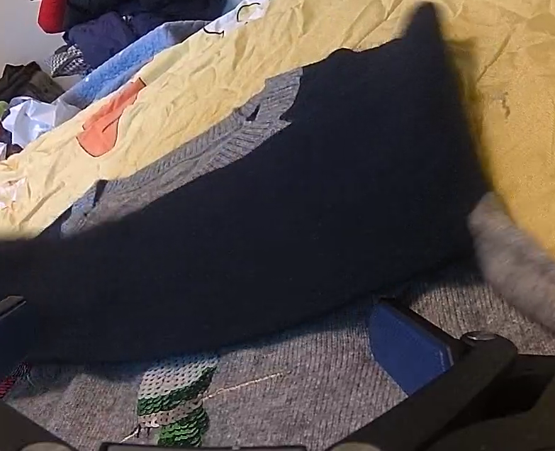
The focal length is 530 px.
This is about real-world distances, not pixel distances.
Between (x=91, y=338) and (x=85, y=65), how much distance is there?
1573mm

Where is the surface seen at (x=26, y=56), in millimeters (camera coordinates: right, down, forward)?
(-1354, -914, 2529)

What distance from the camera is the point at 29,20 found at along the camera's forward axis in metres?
2.379

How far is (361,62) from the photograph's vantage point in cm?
27.7

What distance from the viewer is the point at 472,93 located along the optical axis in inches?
8.12

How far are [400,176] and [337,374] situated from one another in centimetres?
7.0

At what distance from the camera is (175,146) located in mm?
386

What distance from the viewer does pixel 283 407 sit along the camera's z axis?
0.148 meters

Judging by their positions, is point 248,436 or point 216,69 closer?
point 248,436

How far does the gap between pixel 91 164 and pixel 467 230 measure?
0.396 metres

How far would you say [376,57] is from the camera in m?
0.267

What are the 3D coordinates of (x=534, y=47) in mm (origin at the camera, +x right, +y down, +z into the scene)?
(112, -72, 197)

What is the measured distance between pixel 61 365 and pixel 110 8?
1.517m

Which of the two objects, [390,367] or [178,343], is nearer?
[390,367]

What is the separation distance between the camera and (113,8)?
1.493 meters

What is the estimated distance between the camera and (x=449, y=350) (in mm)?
96

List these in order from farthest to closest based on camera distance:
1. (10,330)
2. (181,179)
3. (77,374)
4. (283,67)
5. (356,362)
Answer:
(283,67)
(181,179)
(77,374)
(356,362)
(10,330)

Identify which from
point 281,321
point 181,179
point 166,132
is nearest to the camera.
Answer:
point 281,321

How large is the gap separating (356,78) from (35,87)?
2.536 meters

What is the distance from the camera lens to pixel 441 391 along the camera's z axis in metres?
0.076

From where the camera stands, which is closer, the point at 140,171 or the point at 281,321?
the point at 281,321

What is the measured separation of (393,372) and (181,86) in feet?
1.275

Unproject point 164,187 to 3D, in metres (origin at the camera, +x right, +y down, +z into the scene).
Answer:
(-0.070, -0.023, 0.322)
